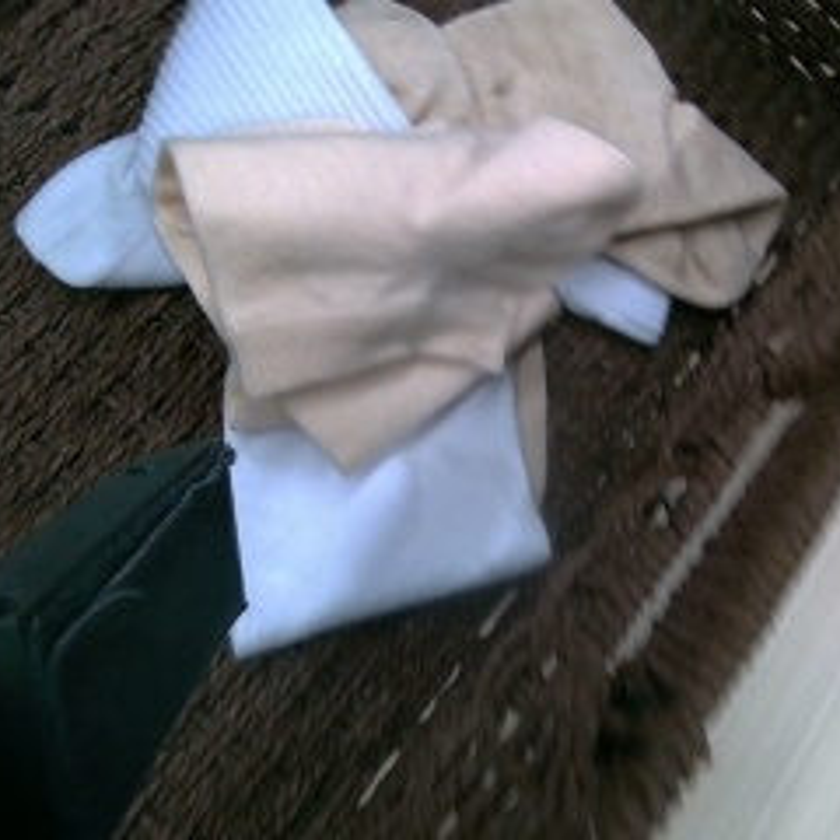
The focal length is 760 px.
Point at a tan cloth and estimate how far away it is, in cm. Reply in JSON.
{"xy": [372, 250], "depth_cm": 16.1}
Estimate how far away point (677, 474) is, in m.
0.18
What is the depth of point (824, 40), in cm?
26.0
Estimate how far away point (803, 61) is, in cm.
27.1
